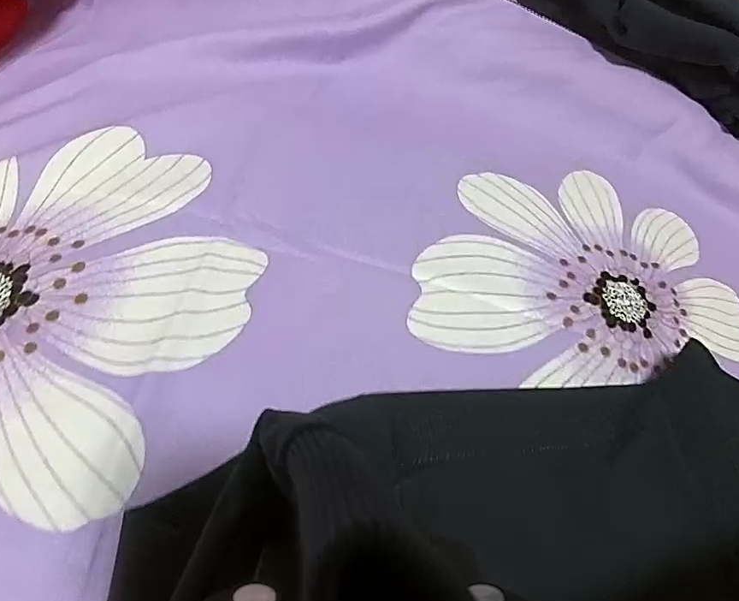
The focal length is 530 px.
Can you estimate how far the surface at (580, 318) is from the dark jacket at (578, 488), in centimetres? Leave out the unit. 10.8
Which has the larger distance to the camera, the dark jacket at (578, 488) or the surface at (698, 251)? surface at (698, 251)
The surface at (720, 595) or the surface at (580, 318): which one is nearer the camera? surface at (720, 595)
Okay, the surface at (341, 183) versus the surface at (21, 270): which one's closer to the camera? surface at (21, 270)
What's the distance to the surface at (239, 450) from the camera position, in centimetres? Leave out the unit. 16.4
